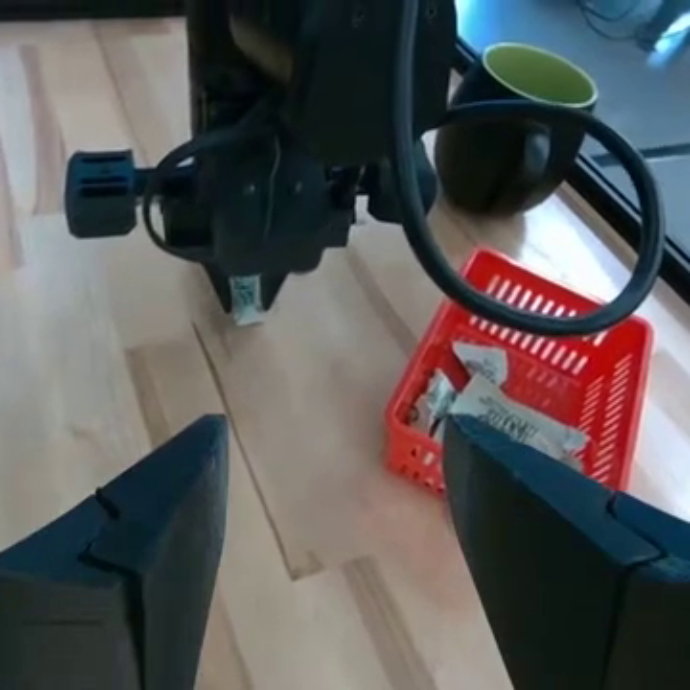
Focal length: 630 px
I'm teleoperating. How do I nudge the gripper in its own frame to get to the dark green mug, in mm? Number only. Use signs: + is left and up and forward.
-140, +19, +358
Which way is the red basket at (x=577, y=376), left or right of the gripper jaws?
right
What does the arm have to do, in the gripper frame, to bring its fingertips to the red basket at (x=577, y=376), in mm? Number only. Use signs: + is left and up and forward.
-169, -103, +264
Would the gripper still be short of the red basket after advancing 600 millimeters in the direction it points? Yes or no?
no
